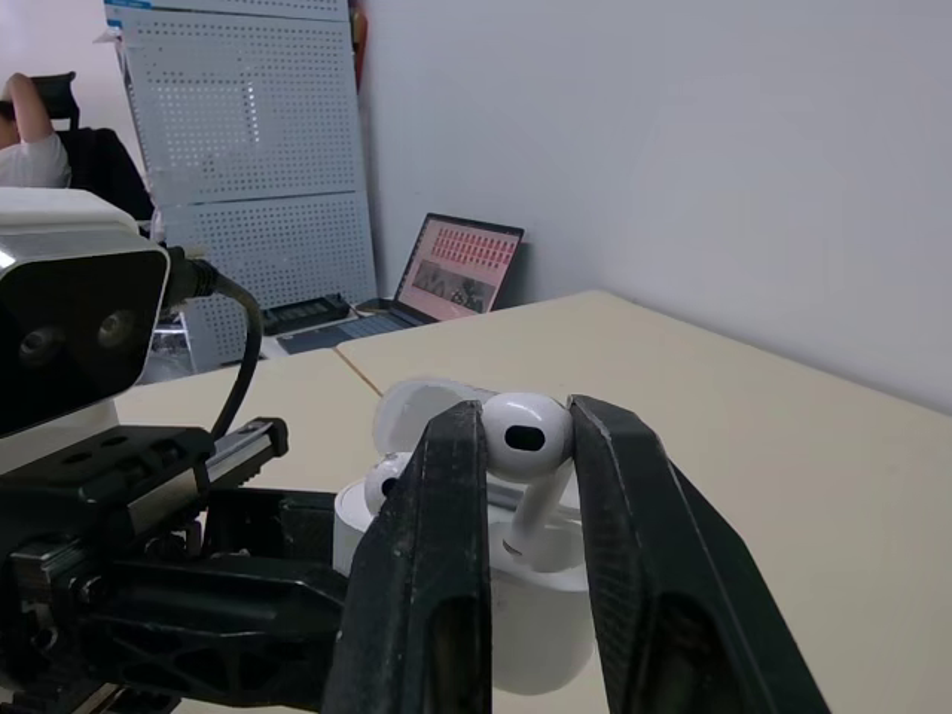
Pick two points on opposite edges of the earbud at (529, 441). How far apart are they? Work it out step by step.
Real size ≈ 2.5 cm
Endpoints: (523, 392), (541, 531)
Size in the image = √((541 - 523)² + (531 - 392)²) = 140 px
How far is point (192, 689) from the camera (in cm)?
9.8
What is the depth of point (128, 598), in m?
0.102
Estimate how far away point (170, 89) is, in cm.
102.1
